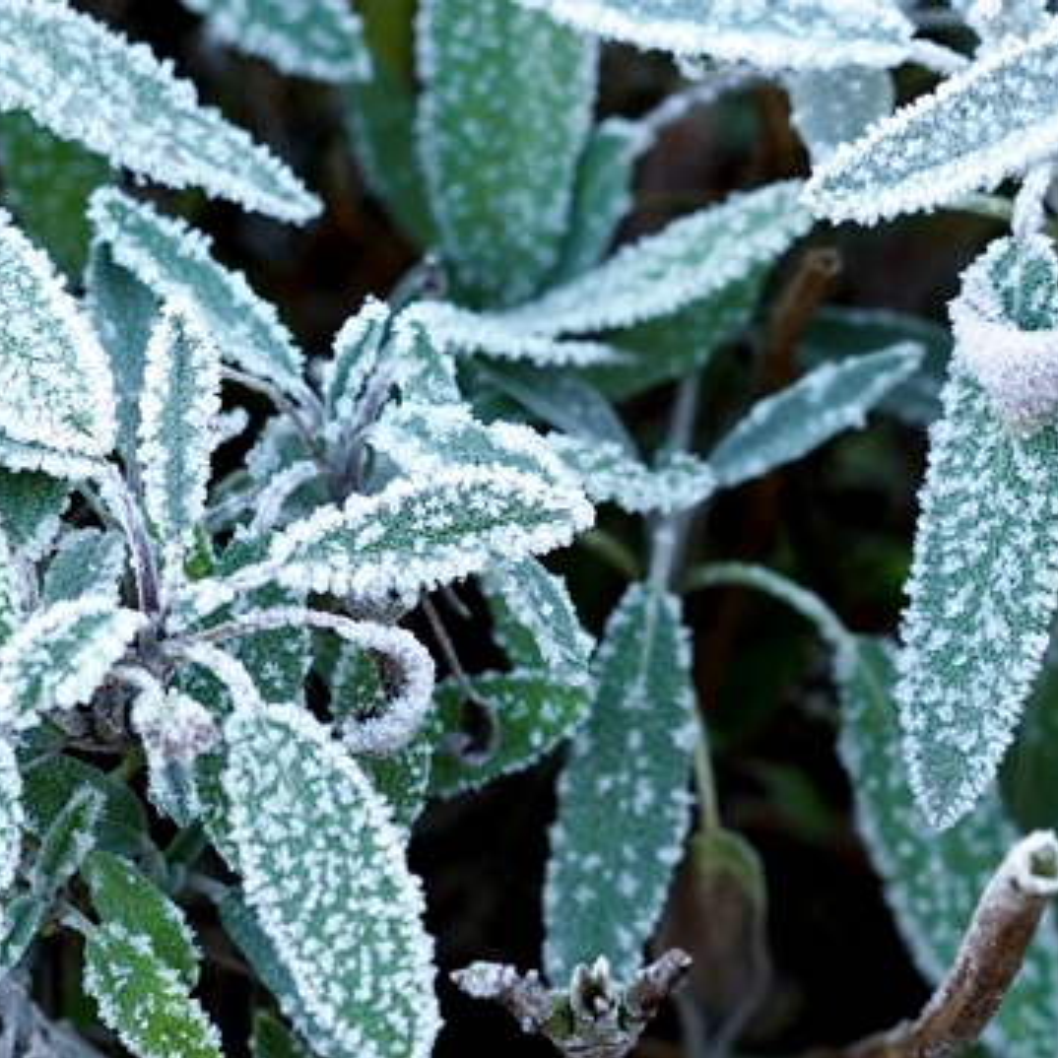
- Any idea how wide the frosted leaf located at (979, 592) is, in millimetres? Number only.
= 17
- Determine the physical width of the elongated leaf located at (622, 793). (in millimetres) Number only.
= 19
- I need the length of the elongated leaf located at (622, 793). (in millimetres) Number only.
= 55
